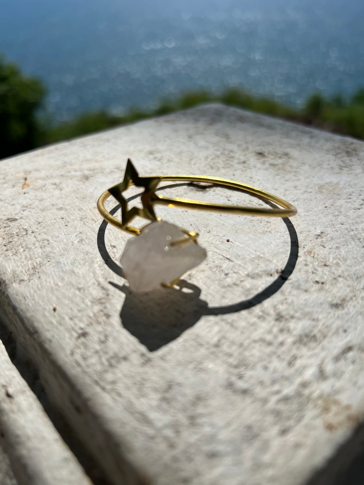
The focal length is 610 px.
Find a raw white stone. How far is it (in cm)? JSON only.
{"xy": [158, 257], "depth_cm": 17.9}
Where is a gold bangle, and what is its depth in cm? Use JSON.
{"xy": [171, 229], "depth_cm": 18.3}
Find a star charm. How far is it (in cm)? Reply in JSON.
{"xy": [144, 197], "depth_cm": 19.3}
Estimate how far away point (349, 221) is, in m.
0.22
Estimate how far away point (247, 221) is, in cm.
22.0
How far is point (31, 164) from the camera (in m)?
0.26
